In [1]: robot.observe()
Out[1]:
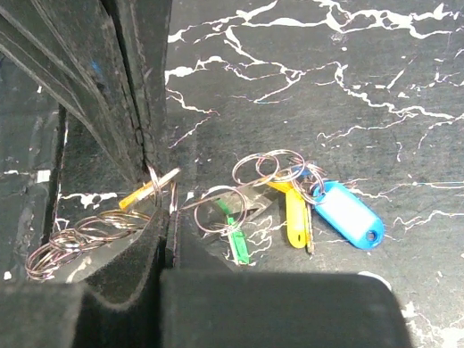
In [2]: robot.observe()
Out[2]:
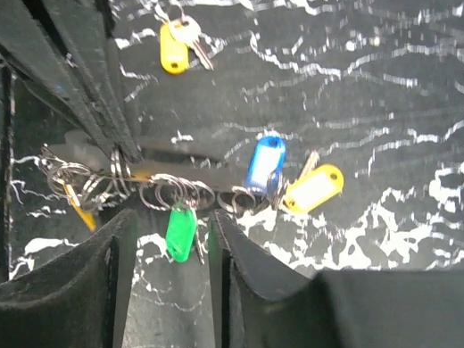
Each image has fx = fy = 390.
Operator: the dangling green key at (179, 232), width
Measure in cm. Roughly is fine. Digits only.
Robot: 2
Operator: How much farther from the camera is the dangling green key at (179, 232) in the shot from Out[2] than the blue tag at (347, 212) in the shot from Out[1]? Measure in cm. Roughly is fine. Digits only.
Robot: 4
